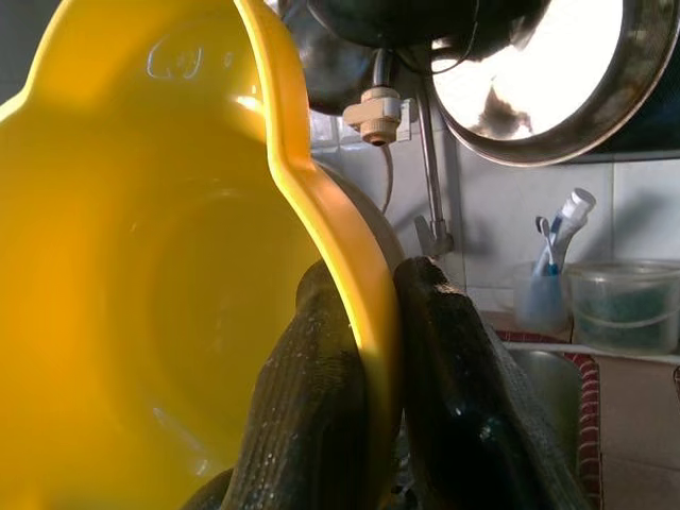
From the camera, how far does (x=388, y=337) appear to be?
2.61 inches

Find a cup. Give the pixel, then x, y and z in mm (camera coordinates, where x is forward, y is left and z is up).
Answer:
(555, 267), at (526, -264, -23)

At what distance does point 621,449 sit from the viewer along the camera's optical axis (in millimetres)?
355

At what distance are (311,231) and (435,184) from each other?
1.874ft

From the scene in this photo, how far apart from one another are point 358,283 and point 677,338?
537mm

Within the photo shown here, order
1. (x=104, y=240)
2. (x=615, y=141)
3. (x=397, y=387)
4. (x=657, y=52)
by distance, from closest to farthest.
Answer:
(x=397, y=387), (x=104, y=240), (x=657, y=52), (x=615, y=141)

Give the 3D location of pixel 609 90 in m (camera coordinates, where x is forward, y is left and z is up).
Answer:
(0.435, -0.274, 0.161)

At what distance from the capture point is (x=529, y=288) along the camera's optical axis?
1.794 feet

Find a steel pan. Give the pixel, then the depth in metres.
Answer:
(531, 74), 0.466 metres

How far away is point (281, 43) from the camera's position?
7.5 cm

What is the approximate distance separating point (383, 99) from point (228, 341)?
0.36m

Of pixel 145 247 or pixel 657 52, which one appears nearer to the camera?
pixel 145 247

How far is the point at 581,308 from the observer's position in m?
0.49

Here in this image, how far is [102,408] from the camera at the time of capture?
14.5cm

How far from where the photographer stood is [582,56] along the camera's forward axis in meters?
0.43

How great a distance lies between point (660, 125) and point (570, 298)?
0.680 feet

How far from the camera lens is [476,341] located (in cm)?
6.1

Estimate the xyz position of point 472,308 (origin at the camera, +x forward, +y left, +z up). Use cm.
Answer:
(6.9, -2.1, -1.0)

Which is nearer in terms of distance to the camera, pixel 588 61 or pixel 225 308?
pixel 225 308
